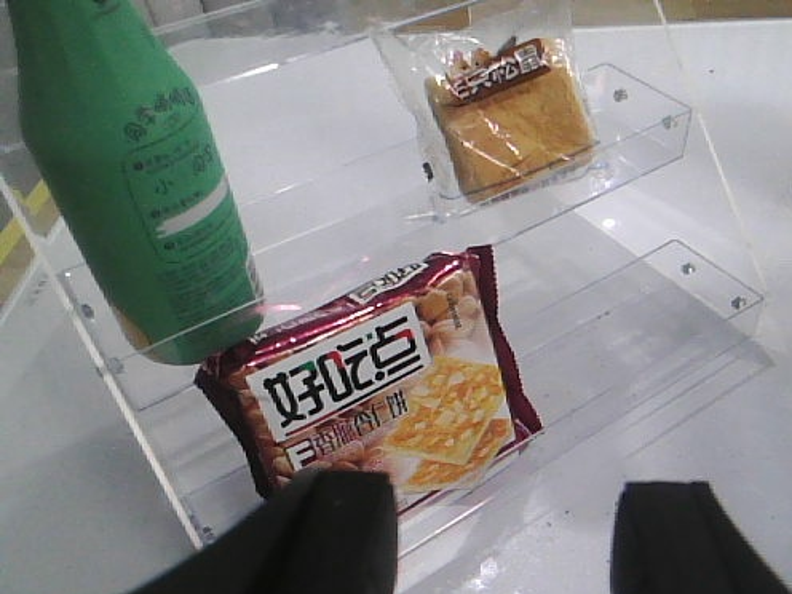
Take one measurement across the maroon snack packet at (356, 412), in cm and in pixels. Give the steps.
True size ≈ 13.6 cm
Edge pixels: (249, 463), (507, 343)
Size in pixels = √((507 − 249)² + (463 − 343)²) = 285 px
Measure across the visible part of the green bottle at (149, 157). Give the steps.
True size ≈ 6.3 cm
Edge pixels: (58, 203), (208, 128)
Size in pixels = √((208 − 58)² + (203 − 128)²) = 168 px
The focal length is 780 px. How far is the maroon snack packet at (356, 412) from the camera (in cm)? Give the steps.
Depth = focal length × true size ÷ size in pixels = 780 × 13.6 ÷ 285 = 37.2 cm
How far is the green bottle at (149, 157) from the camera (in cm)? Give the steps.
Depth = focal length × true size ÷ size in pixels = 780 × 6.3 ÷ 168 = 29.2 cm
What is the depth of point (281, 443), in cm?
34.2
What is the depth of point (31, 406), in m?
0.484
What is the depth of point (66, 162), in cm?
28.6
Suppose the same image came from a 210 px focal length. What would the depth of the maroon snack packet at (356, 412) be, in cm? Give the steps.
Depth = focal length × true size ÷ size in pixels = 210 × 13.6 ÷ 285 = 10.0 cm
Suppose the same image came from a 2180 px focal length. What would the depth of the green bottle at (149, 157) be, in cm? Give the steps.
Depth = focal length × true size ÷ size in pixels = 2180 × 6.3 ÷ 168 = 81.8 cm
